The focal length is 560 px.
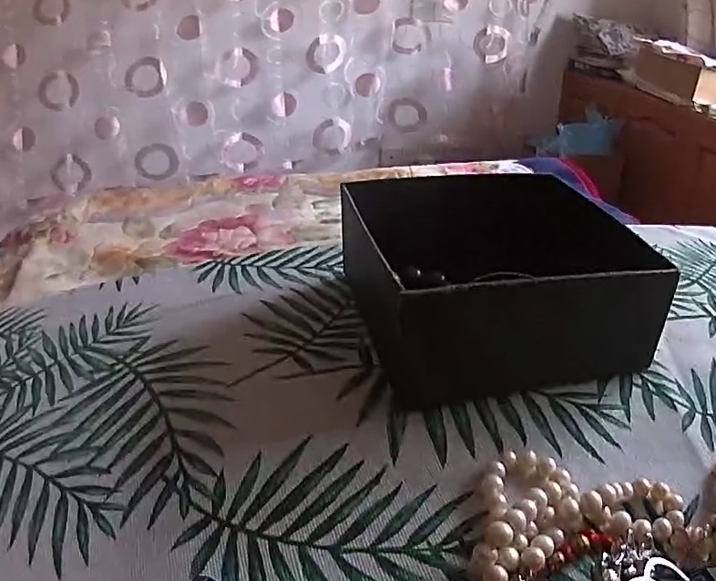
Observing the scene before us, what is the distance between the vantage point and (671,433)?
0.683 ft

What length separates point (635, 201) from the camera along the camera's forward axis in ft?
5.967

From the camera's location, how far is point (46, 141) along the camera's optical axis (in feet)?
5.963

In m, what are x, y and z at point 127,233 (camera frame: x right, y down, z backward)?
(-0.513, -0.146, -1.174)

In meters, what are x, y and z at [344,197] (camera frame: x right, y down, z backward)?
(-0.008, -0.049, -0.294)

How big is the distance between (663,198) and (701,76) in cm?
45.3

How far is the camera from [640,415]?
0.220 meters

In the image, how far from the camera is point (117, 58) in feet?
5.774

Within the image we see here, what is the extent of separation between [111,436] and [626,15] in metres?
2.534

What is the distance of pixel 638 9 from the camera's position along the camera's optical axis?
202.5cm

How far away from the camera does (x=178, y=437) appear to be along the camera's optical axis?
8.73 inches

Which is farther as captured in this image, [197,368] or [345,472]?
[197,368]

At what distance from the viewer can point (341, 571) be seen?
6.42 inches

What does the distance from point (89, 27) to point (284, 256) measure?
6.129ft

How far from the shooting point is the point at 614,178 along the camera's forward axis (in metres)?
1.852

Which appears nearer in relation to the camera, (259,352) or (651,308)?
(651,308)

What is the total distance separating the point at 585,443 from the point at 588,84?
215.9cm

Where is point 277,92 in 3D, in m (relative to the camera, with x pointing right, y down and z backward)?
(-0.313, -0.739, -1.977)

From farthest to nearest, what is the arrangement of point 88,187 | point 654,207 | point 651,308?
point 88,187, point 654,207, point 651,308

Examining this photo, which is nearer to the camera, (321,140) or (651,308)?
(651,308)

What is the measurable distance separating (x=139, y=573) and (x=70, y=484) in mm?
60

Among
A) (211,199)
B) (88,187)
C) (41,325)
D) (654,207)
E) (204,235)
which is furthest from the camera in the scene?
(88,187)

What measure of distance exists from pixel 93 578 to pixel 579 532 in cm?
17.1
